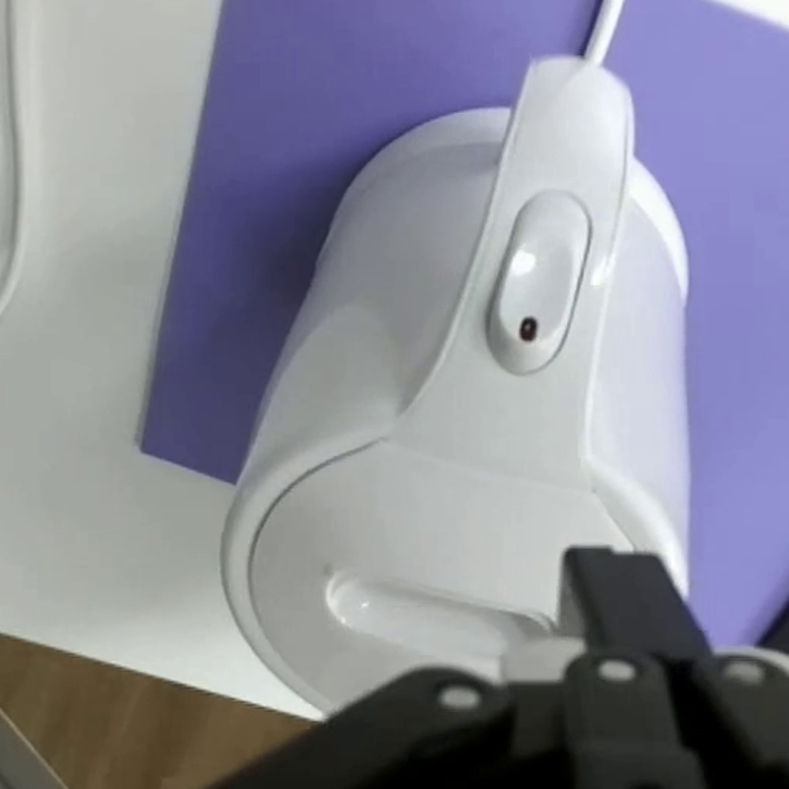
**Question:** Of the two sideways gaps around the oval switch, is the gap to the left border the smaller one?
**Answer:** no

**Question:** If the centre marker had to be moved to sit on the oval switch, should the marker go right or left?
**Answer:** right

